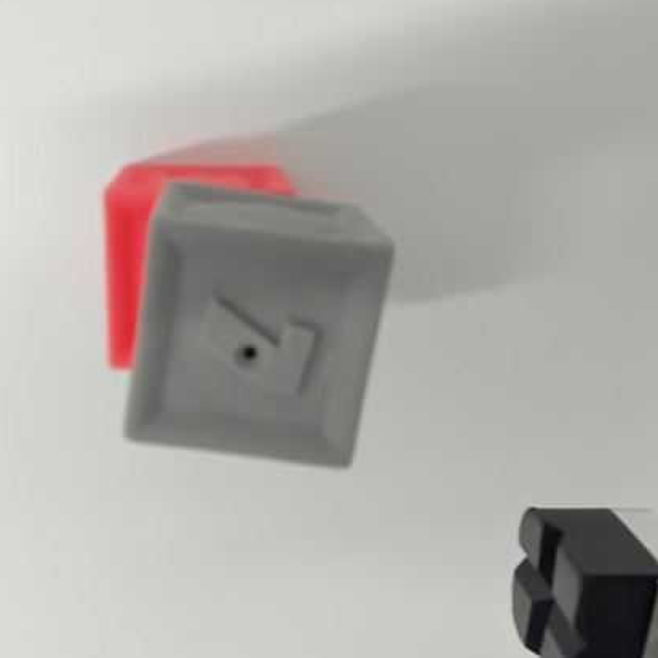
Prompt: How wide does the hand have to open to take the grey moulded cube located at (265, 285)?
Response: 52 millimetres.

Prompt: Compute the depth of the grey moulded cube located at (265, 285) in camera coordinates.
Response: 178 millimetres.

